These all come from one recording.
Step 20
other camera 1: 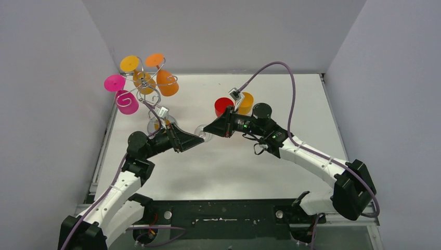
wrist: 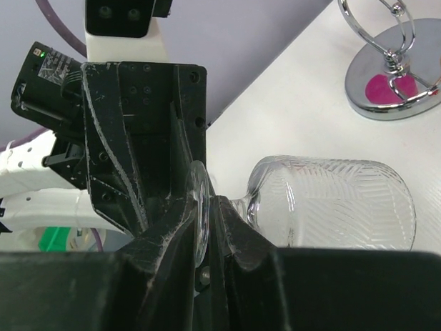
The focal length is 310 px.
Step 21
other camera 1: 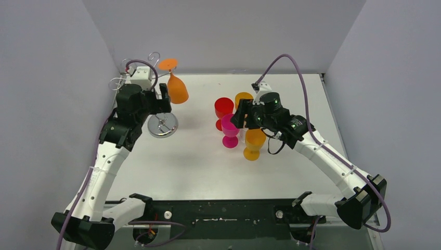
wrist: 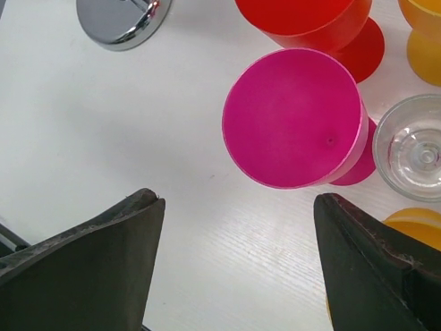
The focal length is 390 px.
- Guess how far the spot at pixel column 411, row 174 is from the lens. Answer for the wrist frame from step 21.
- 241 mm
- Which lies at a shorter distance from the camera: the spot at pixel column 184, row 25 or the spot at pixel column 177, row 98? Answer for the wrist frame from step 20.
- The spot at pixel column 177, row 98
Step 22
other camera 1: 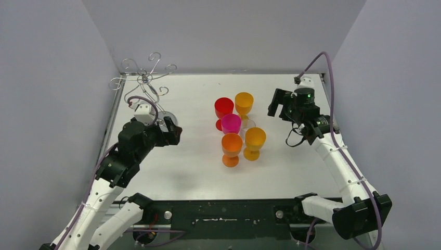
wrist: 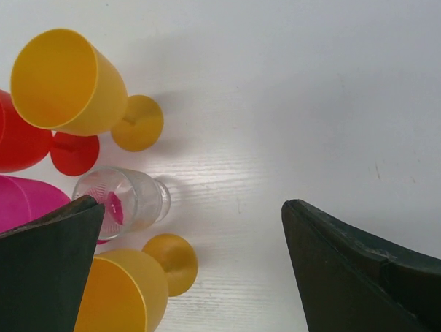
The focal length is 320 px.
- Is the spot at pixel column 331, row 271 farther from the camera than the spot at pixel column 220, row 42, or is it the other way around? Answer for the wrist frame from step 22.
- The spot at pixel column 220, row 42
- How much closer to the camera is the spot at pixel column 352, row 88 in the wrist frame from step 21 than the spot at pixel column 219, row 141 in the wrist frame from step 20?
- 437 mm
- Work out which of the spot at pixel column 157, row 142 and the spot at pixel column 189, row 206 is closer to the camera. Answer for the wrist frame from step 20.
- The spot at pixel column 189, row 206
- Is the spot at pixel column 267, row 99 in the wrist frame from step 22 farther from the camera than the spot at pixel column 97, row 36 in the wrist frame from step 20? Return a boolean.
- True
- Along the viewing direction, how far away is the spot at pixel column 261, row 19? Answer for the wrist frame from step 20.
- 630 mm
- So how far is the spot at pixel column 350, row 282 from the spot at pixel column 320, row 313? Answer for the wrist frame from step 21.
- 296 mm
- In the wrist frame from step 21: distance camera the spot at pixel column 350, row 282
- 102 mm
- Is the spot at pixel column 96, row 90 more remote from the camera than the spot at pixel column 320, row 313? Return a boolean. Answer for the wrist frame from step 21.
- True
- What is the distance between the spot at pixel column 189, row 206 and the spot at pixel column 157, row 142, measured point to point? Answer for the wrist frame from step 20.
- 109 mm
